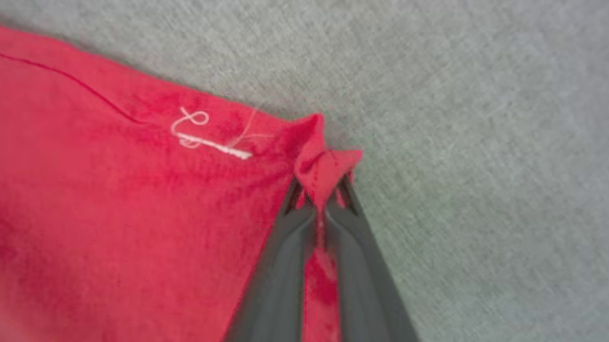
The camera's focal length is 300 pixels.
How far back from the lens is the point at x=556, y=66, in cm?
about 10 centimeters
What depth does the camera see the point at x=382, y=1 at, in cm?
about 10 centimeters
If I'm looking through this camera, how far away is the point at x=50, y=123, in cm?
about 10 centimeters
